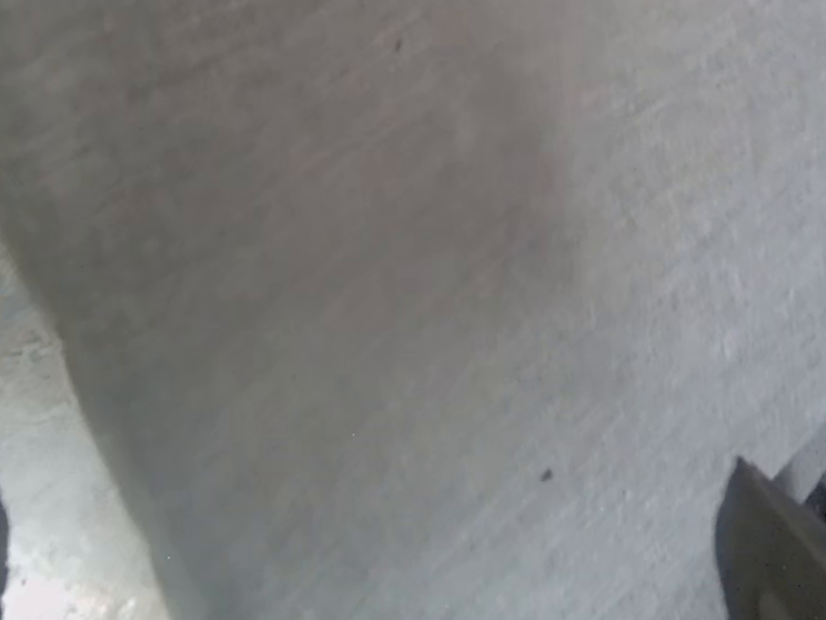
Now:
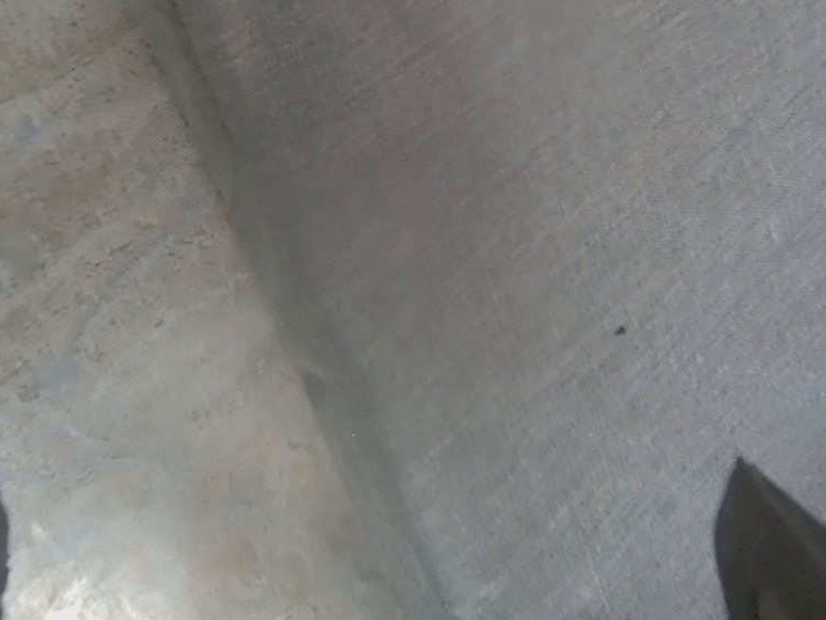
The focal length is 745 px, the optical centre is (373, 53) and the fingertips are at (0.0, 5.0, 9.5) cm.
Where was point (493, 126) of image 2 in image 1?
[420, 243]
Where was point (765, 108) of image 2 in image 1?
[740, 212]
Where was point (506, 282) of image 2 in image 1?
[419, 438]
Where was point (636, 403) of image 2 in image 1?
[555, 555]
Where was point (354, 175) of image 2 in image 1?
[226, 327]
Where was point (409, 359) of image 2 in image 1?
[284, 556]
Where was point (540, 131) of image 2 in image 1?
[478, 247]
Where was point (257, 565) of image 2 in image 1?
out of view
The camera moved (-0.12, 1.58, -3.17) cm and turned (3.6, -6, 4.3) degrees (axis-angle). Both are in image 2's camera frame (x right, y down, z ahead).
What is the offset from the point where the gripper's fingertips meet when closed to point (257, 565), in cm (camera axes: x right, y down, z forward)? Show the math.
Same point in image 1: out of view, so can't triangulate
Estimated depth ≈ 14.4 cm
Right of the camera ≈ -2.2 cm
Down from the camera ≈ 9.2 cm
From the fingertips = (right, down, depth) - fingertips = (-2.2, 9.2, 14.4) - (0.0, 5.0, 9.5) = (-2.2, 4.2, 4.9) cm
Would the fingertips close on that exact spot? no
